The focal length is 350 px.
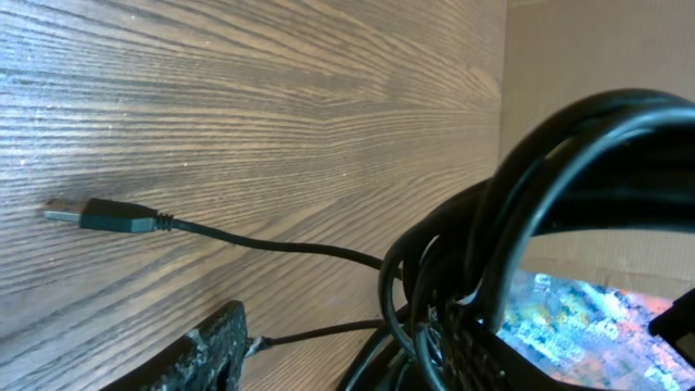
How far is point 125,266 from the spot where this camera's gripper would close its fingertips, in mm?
141

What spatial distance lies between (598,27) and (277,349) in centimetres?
81.6

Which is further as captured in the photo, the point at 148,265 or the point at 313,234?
the point at 313,234

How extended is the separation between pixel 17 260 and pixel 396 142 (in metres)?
0.338

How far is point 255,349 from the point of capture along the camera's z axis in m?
0.259

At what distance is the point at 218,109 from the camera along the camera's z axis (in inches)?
8.44

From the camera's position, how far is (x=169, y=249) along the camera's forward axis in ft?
0.650

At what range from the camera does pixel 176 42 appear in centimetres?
18.9

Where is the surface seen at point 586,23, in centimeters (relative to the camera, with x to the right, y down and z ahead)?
(47.3, -34.2, 69.2)

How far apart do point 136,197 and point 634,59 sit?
85.0 centimetres

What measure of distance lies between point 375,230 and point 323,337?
0.123 m

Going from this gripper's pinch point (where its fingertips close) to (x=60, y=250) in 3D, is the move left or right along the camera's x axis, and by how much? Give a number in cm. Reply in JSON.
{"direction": "left", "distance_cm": 12.8}

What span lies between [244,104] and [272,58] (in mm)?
42

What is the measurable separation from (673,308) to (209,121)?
252 mm

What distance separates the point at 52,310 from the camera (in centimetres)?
15.6

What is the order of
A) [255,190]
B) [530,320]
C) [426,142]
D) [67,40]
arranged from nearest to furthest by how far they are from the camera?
[67,40] < [255,190] < [426,142] < [530,320]

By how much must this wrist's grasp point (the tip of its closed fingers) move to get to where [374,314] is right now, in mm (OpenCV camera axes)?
(30, 102, 309)

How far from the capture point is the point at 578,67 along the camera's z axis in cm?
71.1

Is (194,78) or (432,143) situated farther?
(432,143)

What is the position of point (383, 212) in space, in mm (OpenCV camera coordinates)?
(40, 18, 398)

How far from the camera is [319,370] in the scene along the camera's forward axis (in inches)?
12.98

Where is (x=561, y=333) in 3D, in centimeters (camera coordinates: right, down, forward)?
(50.7, 32.7, 83.0)

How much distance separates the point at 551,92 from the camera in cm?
74.5

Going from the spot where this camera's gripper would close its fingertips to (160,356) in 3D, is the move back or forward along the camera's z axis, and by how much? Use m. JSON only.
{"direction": "back", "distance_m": 0.032}

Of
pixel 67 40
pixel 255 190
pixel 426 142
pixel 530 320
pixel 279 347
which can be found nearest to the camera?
pixel 67 40

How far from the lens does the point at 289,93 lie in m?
0.261

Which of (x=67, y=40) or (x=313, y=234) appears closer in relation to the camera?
(x=67, y=40)
